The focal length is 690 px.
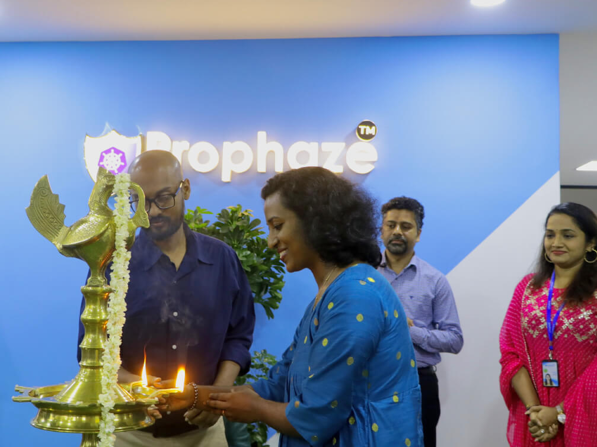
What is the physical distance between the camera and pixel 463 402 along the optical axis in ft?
14.3

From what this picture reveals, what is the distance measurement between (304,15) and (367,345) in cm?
297

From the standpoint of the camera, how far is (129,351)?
89.4 inches

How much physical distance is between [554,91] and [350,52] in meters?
1.29

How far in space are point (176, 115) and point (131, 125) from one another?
304mm

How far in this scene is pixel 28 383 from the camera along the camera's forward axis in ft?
14.5

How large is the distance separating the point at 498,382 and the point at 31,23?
144 inches

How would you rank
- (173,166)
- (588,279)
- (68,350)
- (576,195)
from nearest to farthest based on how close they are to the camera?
1. (173,166)
2. (588,279)
3. (68,350)
4. (576,195)

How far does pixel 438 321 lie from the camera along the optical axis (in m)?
3.96

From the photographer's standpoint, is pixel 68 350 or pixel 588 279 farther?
pixel 68 350

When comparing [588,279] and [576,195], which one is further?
[576,195]

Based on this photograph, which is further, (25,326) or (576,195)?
(576,195)

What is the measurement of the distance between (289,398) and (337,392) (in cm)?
23

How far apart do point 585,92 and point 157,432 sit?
5.22 metres

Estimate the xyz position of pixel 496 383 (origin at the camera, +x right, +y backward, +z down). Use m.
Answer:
(1.20, -4.37, 0.98)

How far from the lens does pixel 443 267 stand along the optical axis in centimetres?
443

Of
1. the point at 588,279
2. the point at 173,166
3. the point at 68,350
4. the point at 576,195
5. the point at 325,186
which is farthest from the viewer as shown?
the point at 576,195

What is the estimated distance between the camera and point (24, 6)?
13.1 ft

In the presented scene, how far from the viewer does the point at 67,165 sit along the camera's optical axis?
14.9 ft

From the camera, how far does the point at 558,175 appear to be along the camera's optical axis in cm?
445

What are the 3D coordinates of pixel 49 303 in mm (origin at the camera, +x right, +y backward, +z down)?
(-1651, -4456, 532)

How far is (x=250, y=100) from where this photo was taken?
4558 mm

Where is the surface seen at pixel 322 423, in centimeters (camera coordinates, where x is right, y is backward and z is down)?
(5, -164, 47)
